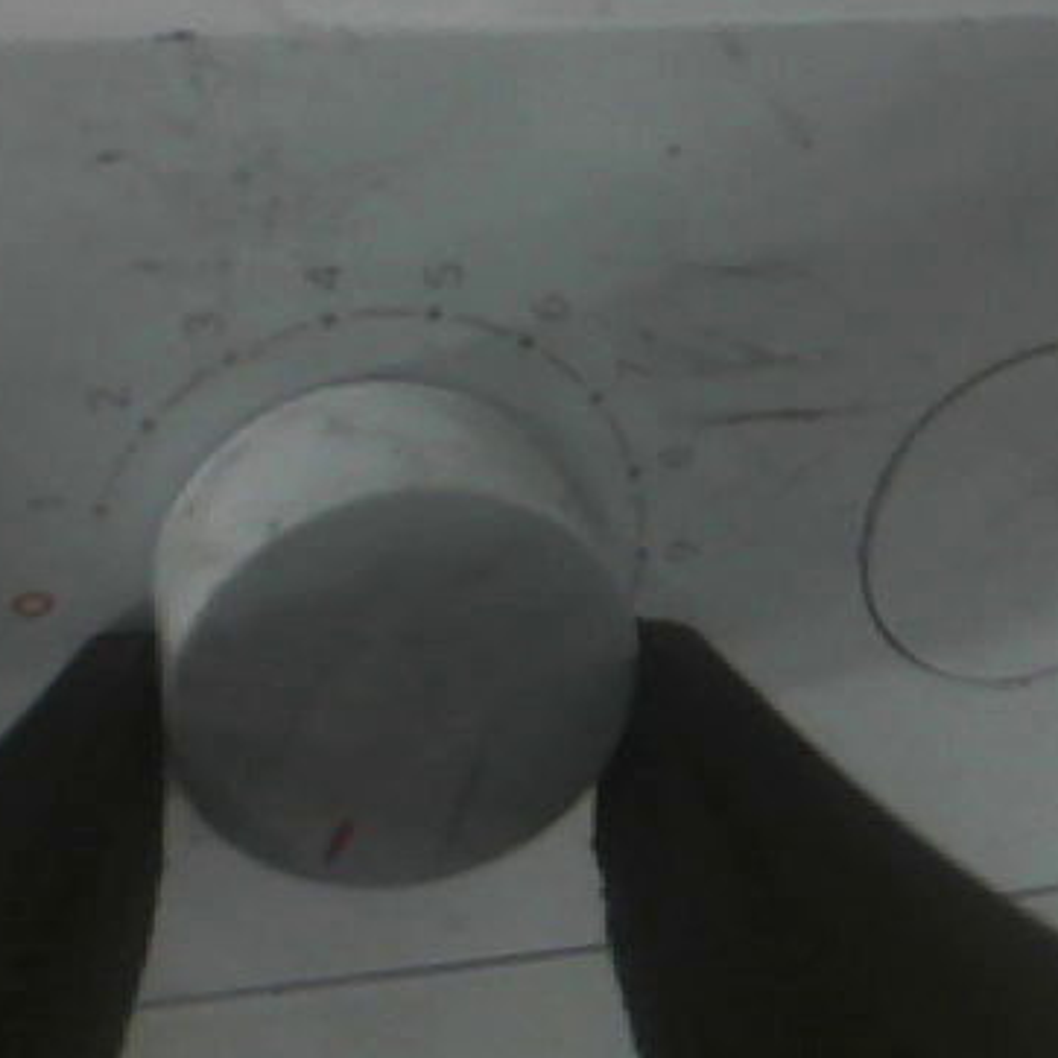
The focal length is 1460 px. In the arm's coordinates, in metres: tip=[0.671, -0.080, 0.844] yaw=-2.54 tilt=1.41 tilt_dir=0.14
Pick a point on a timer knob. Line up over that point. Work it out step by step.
Timer knob: at (393, 585)
Where the gripper would land: (379, 730)
Offset right in the picture ~ 0.016 m
Offset up in the picture ~ 0.013 m
Picture right, in the arm's axes = (cos(yaw), sin(yaw)) = (cos(-2.54), sin(-2.54)) = (-0.824, -0.566)
Picture up, in the arm's axes = (-sin(yaw), cos(yaw)) = (0.566, -0.824)
Move = offset right * picture right + offset up * picture up = 0.016 * (-0.824, -0.566) + 0.013 * (0.566, -0.824) = (-0.006, -0.020) m
Target = tip + move = (0.671, -0.080) + (-0.006, -0.020) = (0.665, -0.100) m
Length of the move = sqrt((-0.006)**2 + (-0.020)**2) = 0.021 m
Lined up before the move (within 0.02 m)? 0.021 >= 0.02, so no
